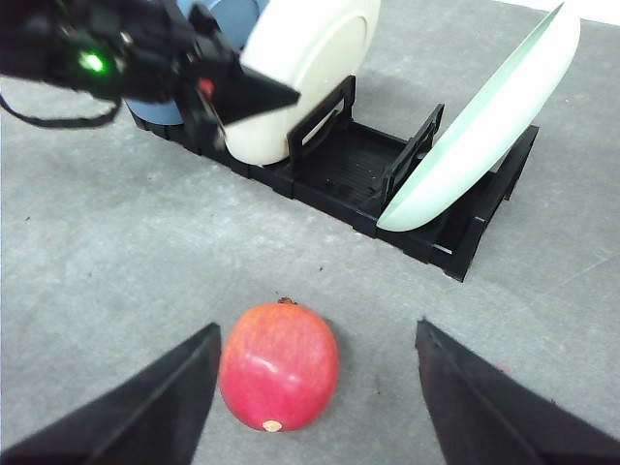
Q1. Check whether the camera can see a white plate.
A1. Yes

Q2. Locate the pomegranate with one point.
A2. [279, 363]

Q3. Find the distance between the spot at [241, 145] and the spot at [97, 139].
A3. Approx. 237 mm

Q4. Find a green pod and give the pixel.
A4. Not in the image

